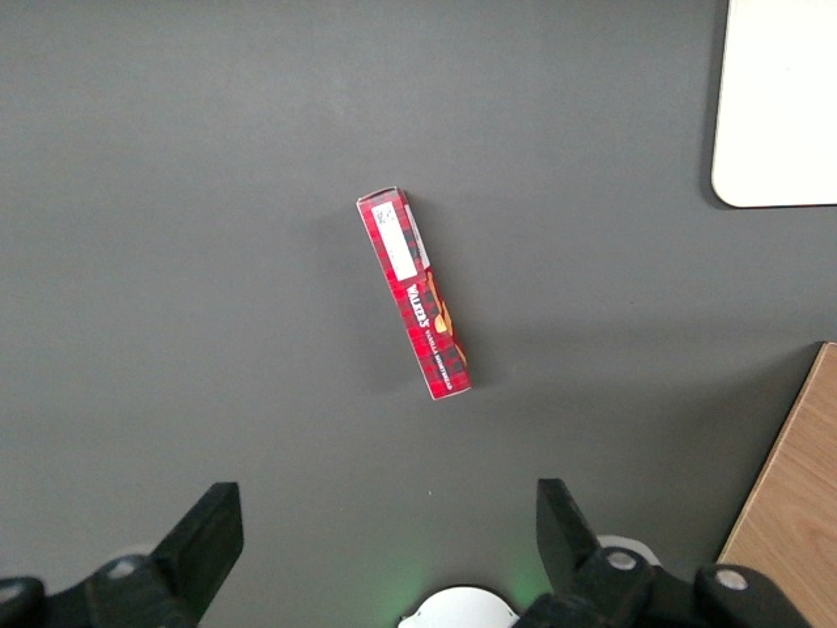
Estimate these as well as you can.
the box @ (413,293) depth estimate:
48.9 cm.
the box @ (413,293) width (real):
4.2 cm.
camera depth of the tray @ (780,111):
52.4 cm.
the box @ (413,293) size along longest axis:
21.3 cm.
